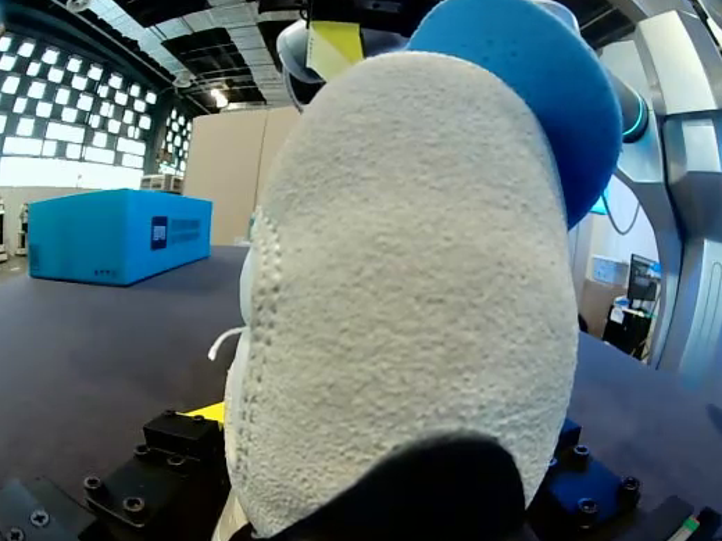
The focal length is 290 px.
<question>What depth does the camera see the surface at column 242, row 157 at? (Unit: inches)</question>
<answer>The surface at column 242, row 157 sits about 89.8 in away.</answer>
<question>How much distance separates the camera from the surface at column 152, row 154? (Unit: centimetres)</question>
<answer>Roughly 499.1 cm from the viewpoint.</answer>
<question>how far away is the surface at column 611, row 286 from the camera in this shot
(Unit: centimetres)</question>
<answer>I'd say 195.9 cm.</answer>
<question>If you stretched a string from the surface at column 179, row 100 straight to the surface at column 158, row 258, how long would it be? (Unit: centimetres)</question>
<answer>Looks like 738.2 cm.</answer>
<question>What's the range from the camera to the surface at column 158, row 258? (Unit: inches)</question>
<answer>16.2 in or so.</answer>
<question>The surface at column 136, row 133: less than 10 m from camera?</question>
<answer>yes</answer>
